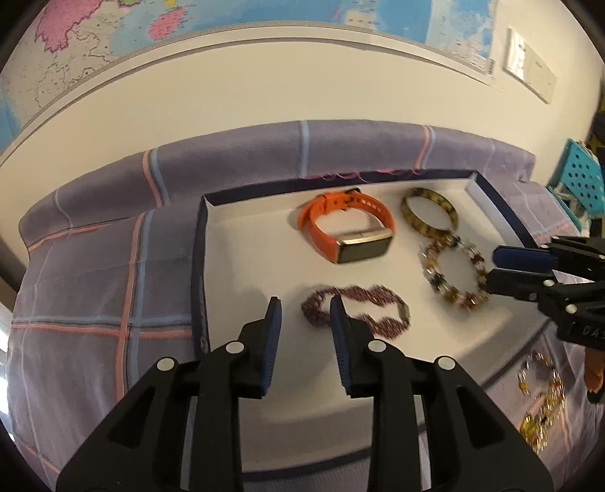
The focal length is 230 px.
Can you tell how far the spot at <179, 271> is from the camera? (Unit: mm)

155 mm

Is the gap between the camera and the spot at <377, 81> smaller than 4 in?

Nope

